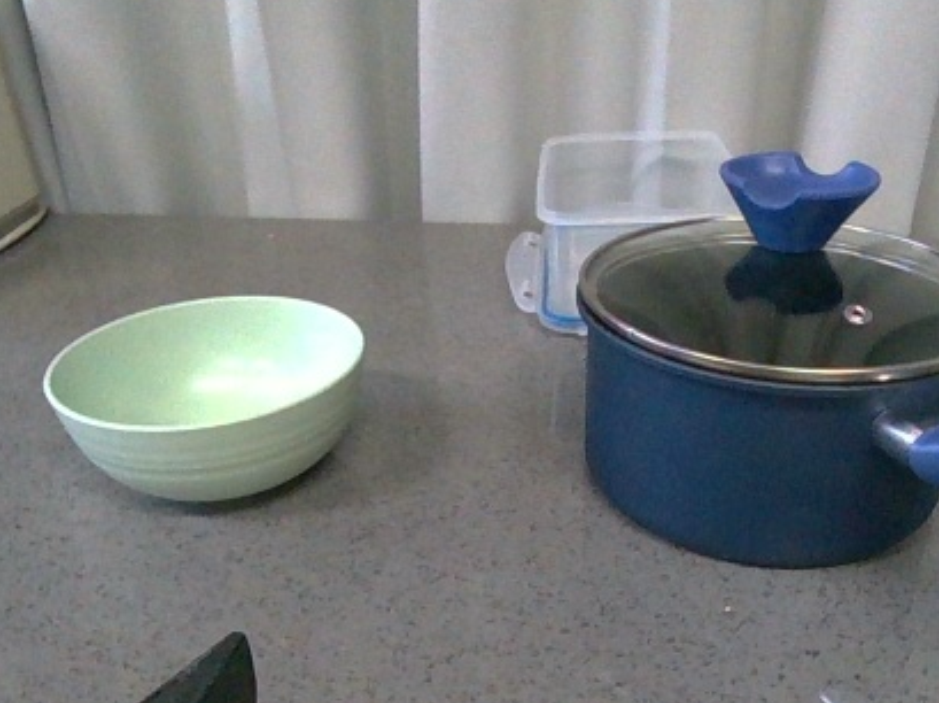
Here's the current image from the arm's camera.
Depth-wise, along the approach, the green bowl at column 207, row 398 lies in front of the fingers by 336 mm.
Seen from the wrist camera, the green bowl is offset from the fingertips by 176 mm to the left.
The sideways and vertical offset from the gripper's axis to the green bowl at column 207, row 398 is 176 mm to the left and 136 mm down.
